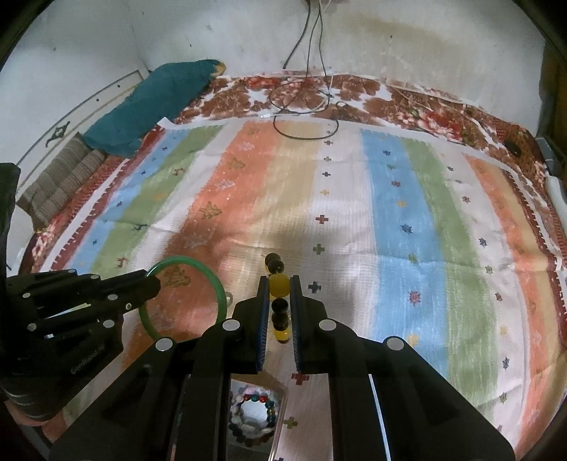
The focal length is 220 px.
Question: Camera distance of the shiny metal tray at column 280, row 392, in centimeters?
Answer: 19.4 cm.

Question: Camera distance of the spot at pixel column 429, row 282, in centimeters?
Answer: 25.3 cm.

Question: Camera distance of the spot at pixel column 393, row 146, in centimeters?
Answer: 46.4 cm.

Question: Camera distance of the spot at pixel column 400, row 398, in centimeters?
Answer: 4.1 cm.

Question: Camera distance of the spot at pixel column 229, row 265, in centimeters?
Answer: 29.9 cm.

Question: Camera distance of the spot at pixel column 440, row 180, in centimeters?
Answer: 38.6 cm.

